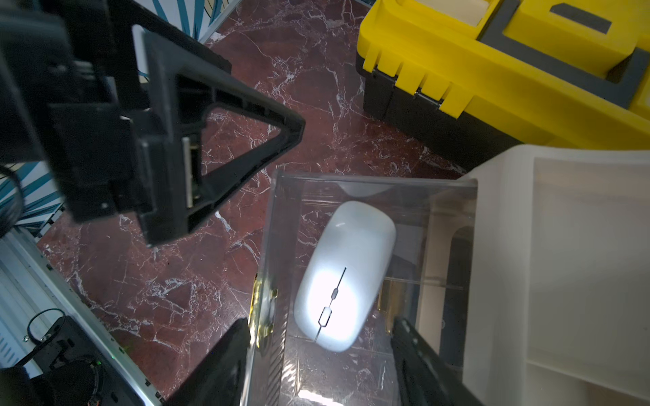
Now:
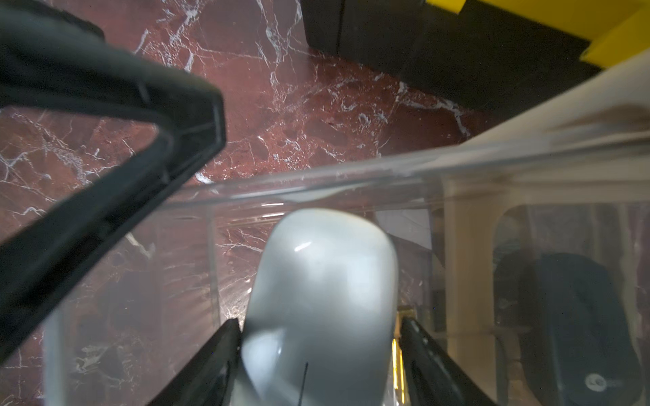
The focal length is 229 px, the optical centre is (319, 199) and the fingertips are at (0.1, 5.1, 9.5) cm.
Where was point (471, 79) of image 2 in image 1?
[475, 155]
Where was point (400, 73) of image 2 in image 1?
[425, 141]
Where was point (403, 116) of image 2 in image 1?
[423, 170]
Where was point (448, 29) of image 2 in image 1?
[453, 125]
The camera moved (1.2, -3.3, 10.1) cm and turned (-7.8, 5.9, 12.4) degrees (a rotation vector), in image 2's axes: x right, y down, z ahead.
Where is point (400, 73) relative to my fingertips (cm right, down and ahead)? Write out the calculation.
Same point in image 1: (425, 141)
Lens distortion: small, but non-square pixels can throw off triangulation
Depth by eye ≈ 25.6 cm
Right of the camera ≈ 9.1 cm
Down from the camera ≈ -13.2 cm
Offset = (right, down, depth) - fingertips = (9.1, -13.2, 25.6) - (0.1, 5.1, 9.5) = (9.0, -18.3, 16.1) cm
Between the fingers? no
